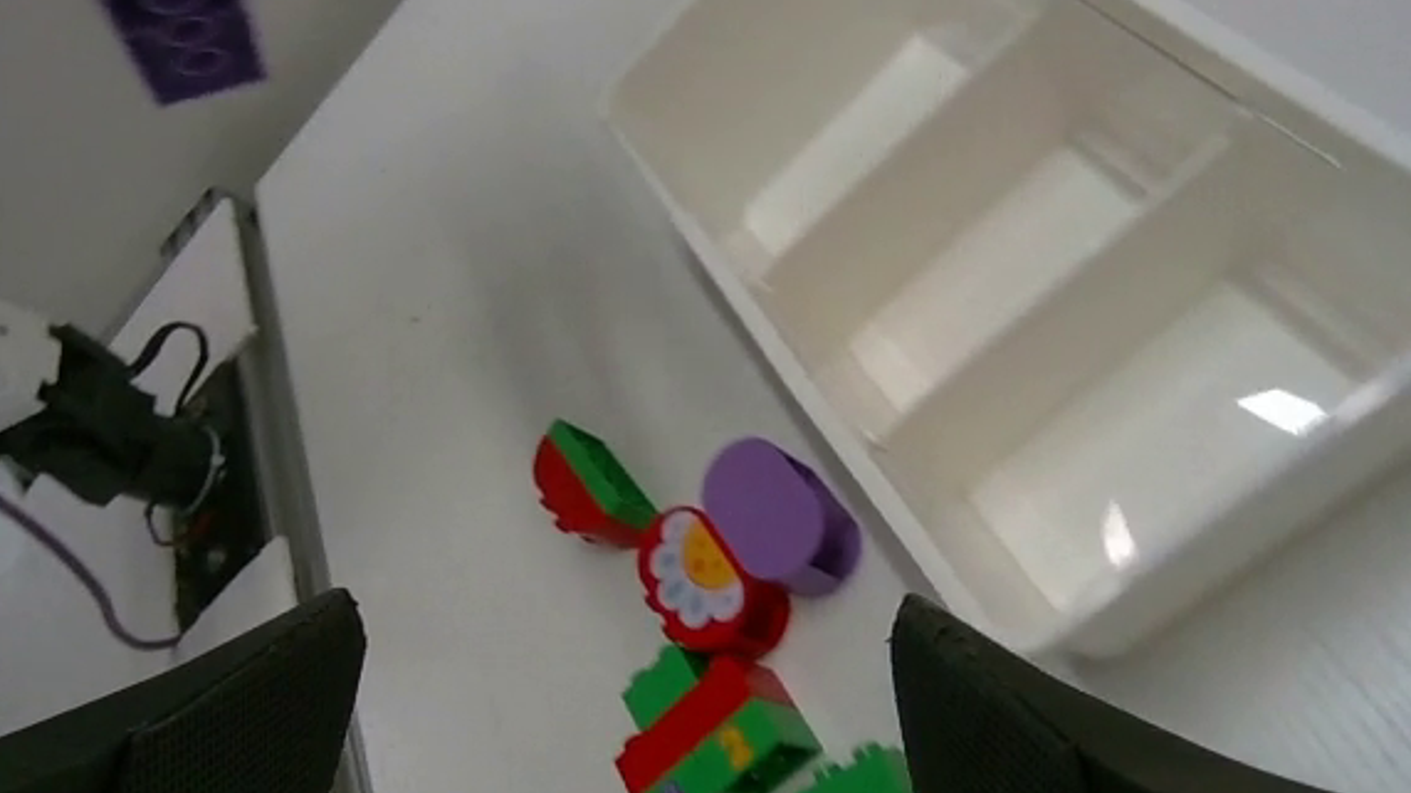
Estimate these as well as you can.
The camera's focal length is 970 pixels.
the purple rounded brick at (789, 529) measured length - 7.0 centimetres
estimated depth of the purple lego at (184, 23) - 23.4 centimetres
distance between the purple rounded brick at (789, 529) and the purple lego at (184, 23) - 23.8 centimetres
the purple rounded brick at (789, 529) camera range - 35.3 centimetres
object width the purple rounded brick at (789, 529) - 4.2 centimetres
